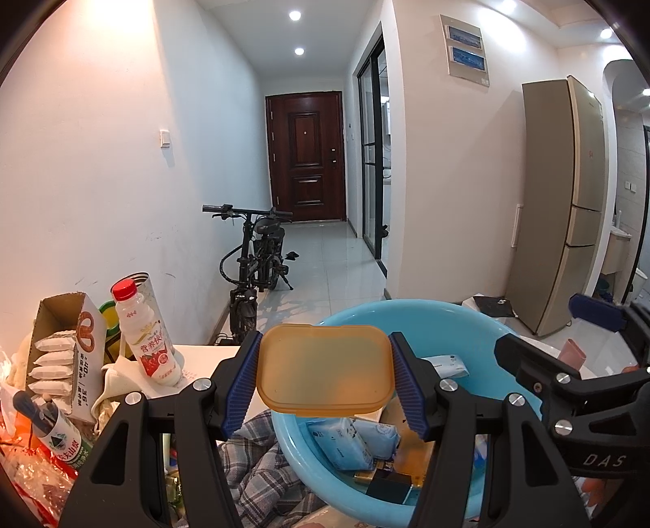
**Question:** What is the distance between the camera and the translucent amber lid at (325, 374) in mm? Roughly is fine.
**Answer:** 93

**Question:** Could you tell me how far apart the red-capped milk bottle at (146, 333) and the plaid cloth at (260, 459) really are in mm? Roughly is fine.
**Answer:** 234

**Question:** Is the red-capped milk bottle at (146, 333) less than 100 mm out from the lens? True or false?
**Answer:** False.

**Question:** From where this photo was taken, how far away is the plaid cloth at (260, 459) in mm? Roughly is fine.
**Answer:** 211

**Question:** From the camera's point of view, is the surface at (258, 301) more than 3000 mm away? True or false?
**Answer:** False.

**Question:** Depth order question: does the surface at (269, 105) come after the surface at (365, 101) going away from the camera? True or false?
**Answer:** True.

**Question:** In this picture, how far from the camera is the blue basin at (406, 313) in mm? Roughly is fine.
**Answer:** 339

